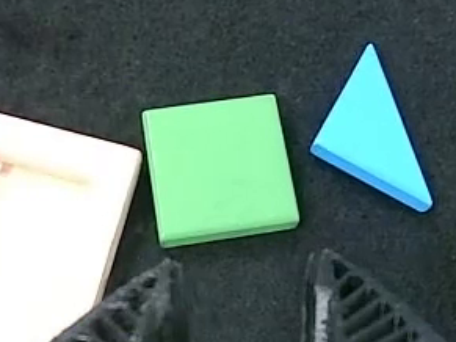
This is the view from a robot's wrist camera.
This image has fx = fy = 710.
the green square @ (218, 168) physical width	35 mm
